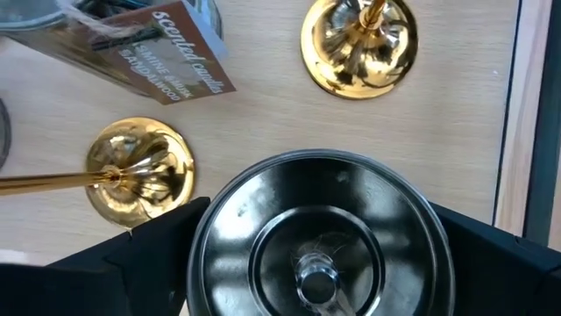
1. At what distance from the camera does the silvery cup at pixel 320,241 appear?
around 78 millimeters
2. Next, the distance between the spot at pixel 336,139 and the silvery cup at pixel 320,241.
around 99 millimeters
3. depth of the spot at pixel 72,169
around 174 millimeters
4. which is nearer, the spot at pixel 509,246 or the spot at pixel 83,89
the spot at pixel 509,246
